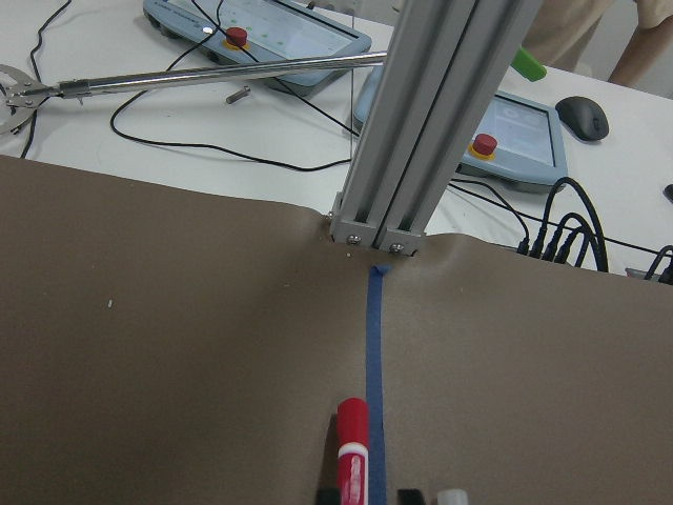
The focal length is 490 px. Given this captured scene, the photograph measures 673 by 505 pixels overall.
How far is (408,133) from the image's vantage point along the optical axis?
0.291 metres

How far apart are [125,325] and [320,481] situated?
0.139 metres

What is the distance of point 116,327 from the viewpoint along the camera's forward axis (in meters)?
0.278

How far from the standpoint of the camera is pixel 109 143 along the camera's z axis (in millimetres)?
539

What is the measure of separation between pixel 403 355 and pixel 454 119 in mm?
148

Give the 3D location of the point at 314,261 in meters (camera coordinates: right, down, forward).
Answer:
(-0.015, 0.005, 0.346)

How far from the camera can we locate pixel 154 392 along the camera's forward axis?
25.8 cm

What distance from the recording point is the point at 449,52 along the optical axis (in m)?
0.255

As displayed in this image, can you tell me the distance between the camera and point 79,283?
29.1cm

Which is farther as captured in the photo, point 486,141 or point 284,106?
point 284,106

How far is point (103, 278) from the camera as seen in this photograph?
29.8 centimetres

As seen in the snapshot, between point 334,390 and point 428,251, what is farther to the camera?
point 428,251

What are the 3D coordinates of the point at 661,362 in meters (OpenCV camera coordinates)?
(0.242, 0.080, 0.361)

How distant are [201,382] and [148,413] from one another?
1.20 inches

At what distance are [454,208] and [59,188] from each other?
433 mm

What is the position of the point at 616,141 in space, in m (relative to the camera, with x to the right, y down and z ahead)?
(0.481, -0.194, 0.836)

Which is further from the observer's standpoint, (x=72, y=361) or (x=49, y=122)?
(x=49, y=122)

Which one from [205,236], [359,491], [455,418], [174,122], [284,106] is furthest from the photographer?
[284,106]

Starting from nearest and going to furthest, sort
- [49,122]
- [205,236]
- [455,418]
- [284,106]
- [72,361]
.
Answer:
1. [72,361]
2. [455,418]
3. [205,236]
4. [49,122]
5. [284,106]

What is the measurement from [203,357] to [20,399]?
9.0 cm

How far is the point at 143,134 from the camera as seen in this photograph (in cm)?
56.4

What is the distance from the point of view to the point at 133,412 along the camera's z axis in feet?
0.817

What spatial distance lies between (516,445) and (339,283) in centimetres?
14.8
